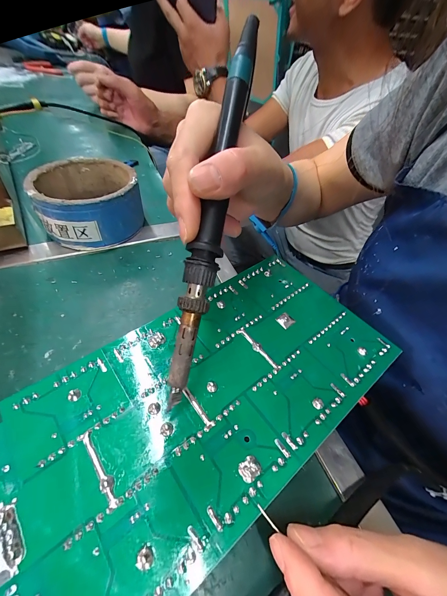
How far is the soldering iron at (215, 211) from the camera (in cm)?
15.6
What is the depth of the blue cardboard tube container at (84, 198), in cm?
32.7
